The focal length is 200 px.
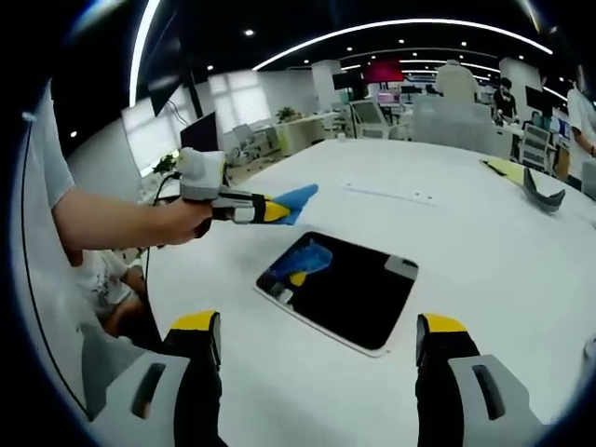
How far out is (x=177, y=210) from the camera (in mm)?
245

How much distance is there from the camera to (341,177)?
606mm

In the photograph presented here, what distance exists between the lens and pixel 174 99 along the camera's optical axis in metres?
2.87

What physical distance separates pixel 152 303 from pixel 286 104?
5.91 meters

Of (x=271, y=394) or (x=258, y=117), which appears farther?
(x=258, y=117)

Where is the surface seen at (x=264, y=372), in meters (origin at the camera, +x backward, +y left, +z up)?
(-0.189, 0.055, -0.179)

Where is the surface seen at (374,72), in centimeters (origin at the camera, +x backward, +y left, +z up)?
(-205.3, -94.4, 226.5)

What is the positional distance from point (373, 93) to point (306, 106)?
3.55m

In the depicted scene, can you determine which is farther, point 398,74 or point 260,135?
point 260,135

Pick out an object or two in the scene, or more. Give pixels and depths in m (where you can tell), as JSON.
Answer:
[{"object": "blue cloth", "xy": [298, 198], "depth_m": 0.336}, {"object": "dark square mirror", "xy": [358, 297]}]

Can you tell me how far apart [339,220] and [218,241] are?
0.30 meters

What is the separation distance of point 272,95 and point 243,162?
7.623 ft

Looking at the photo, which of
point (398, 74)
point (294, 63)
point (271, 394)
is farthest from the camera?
point (294, 63)

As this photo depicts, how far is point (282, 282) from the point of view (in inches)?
12.04

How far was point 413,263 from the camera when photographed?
274 mm

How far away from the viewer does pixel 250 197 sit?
1.061ft

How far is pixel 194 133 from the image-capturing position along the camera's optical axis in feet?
2.48

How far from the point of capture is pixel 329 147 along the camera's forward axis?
99.4 centimetres
